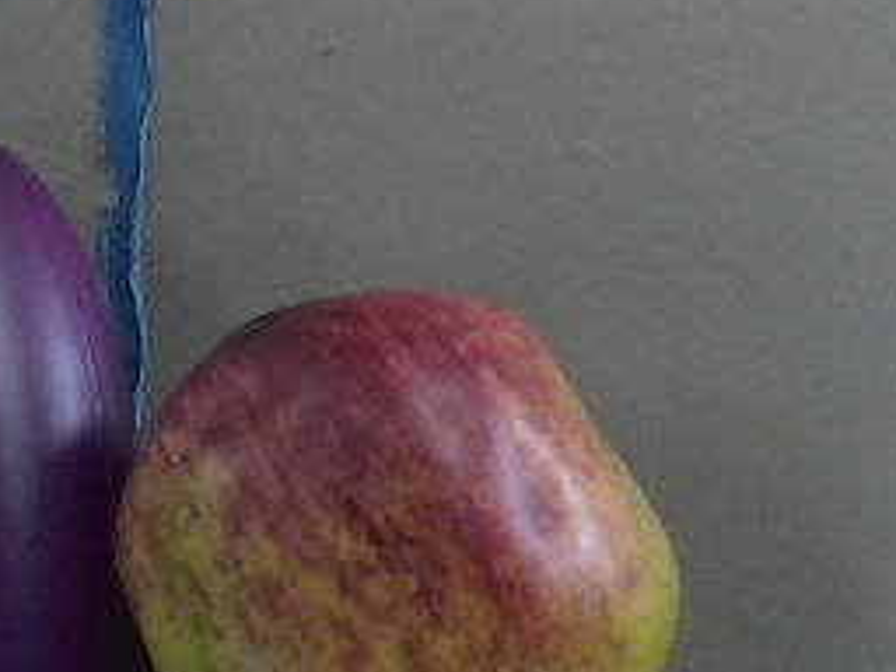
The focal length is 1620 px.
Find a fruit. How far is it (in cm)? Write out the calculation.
Location: (400, 568)
Edges: (120, 522), (671, 643)
Apparent size = √((671 - 120)² + (643 - 522)²) = 564 px
True size ≈ 7.4 cm
Distance = focal length × true size / apparent size = 1620 × 7.4 / 564 = 21.3 cm
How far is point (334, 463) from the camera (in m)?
0.202
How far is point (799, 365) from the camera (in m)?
0.270
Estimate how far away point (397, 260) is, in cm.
27.9
